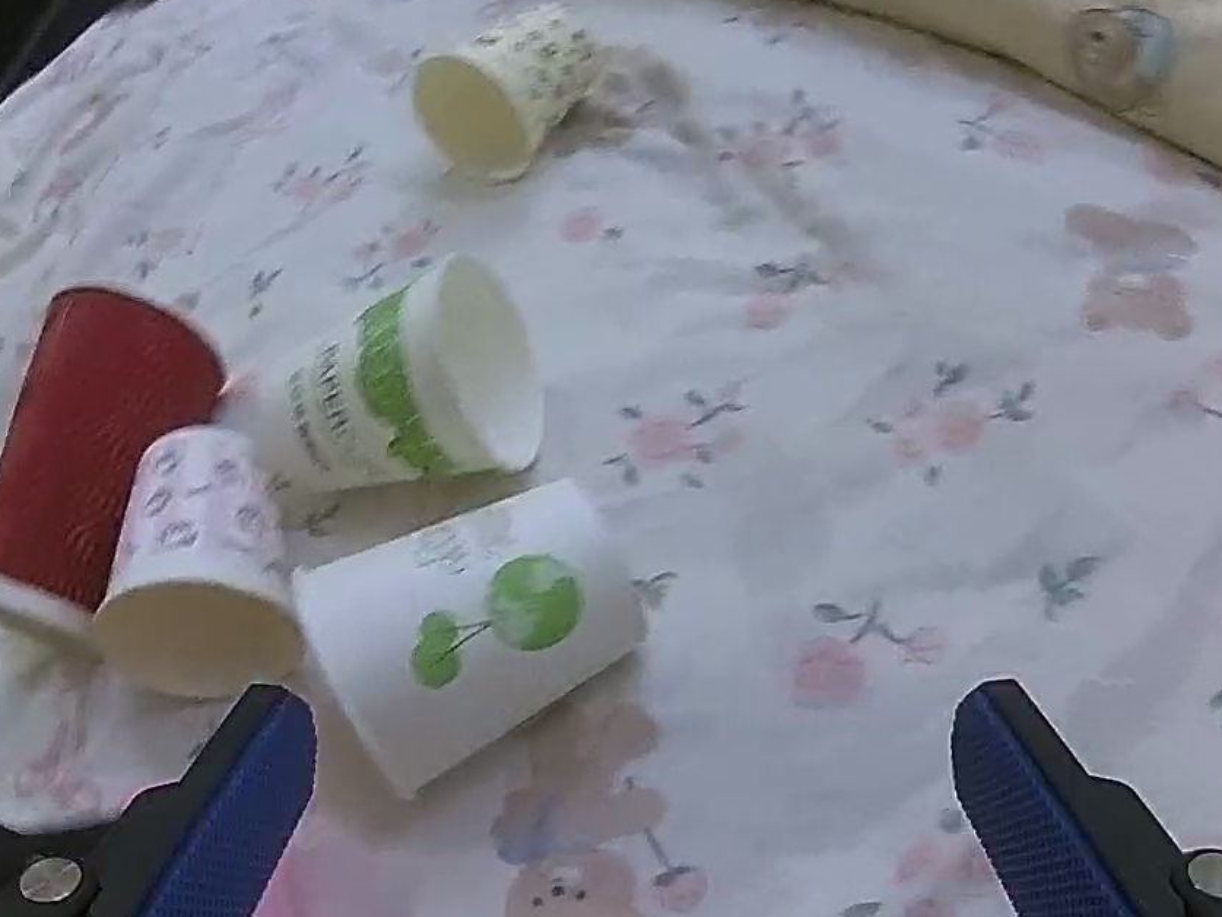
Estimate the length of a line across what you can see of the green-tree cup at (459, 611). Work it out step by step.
Actual span ≈ 5.9 cm
Endpoints: (411, 533), (528, 722)
Apparent span = √((528 − 411)² + (722 − 533)²) = 222 px
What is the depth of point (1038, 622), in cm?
23.6
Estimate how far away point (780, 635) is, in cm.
25.6
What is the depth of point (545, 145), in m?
0.420
